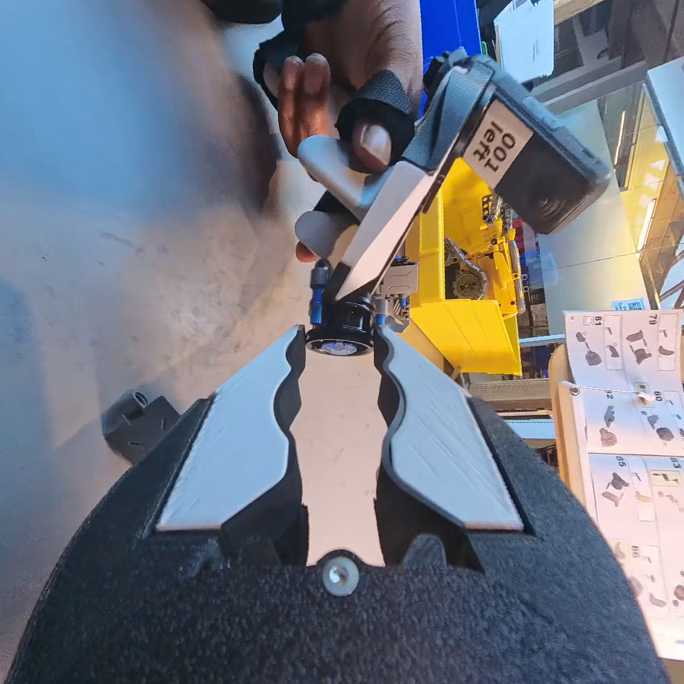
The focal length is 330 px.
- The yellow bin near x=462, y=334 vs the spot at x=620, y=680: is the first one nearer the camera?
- No.
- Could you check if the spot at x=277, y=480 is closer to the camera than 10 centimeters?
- Yes.
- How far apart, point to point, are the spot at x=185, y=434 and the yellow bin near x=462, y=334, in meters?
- Roughly 0.398 meters.
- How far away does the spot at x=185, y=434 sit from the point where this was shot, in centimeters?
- It's about 8.1 centimeters away.
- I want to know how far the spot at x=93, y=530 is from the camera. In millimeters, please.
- Close to 60 millimeters.
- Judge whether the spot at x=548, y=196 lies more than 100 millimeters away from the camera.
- Yes.
